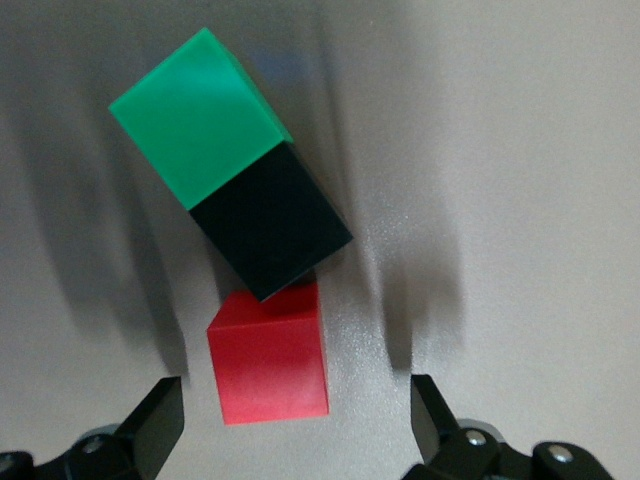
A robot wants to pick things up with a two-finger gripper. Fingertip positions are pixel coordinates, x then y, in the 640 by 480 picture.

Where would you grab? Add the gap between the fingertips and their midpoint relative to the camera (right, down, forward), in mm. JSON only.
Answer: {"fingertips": [[187, 218], [320, 122]], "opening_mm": 57, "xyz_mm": [-24, -24, 132]}

